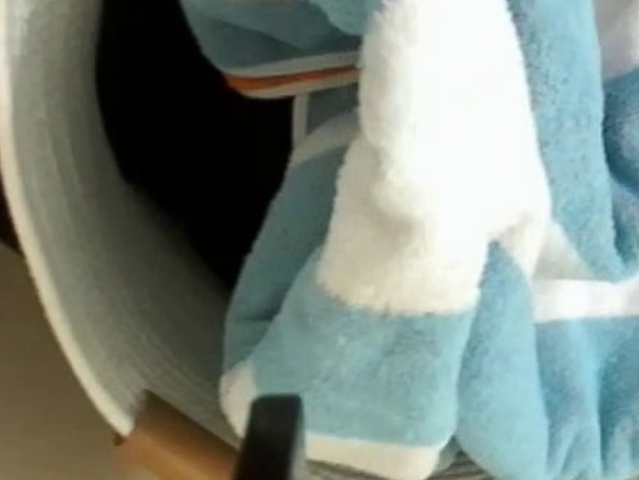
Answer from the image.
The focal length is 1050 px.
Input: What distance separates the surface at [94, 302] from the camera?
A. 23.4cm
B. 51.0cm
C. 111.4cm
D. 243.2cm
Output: B
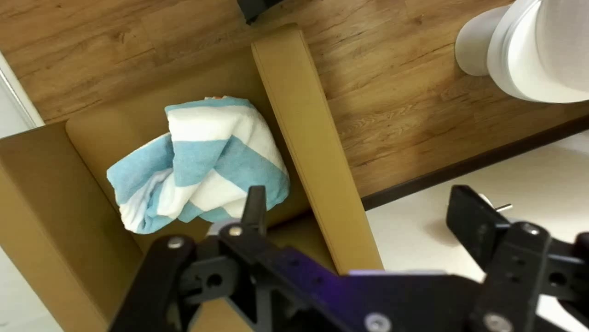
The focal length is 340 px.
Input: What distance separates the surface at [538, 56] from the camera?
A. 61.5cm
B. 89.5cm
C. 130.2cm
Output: B
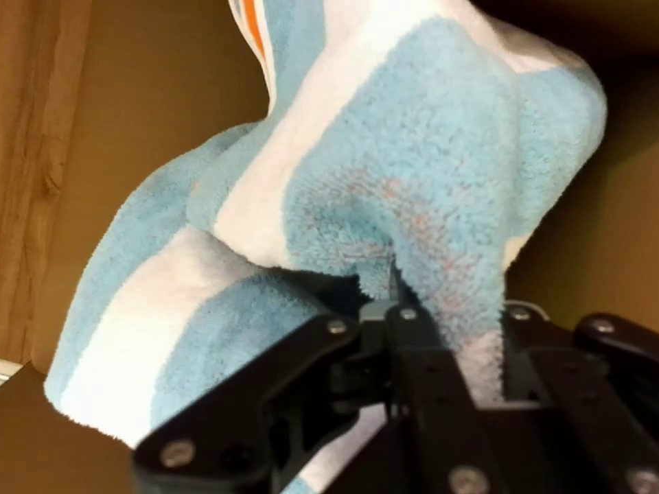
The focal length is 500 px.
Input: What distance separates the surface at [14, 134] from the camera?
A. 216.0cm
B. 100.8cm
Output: B
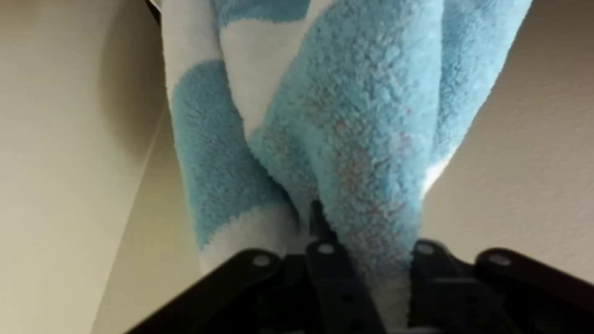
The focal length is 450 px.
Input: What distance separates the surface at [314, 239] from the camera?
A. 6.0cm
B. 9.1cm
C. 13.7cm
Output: C
